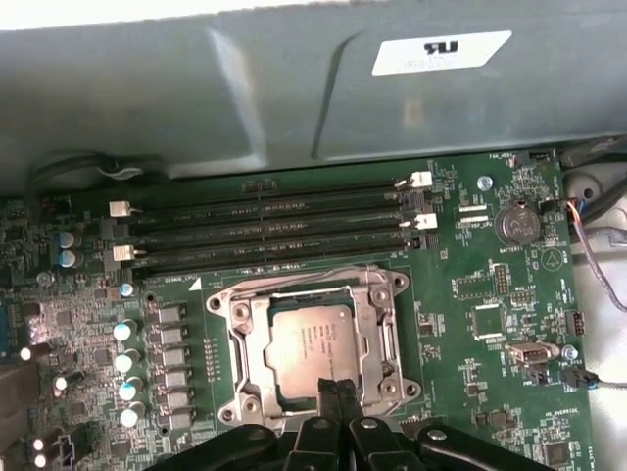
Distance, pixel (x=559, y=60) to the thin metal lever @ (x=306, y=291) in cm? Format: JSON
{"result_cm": 13.3}
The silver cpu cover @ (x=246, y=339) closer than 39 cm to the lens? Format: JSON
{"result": true}
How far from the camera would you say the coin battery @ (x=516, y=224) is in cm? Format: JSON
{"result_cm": 20.0}
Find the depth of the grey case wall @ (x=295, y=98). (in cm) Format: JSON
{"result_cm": 11.3}
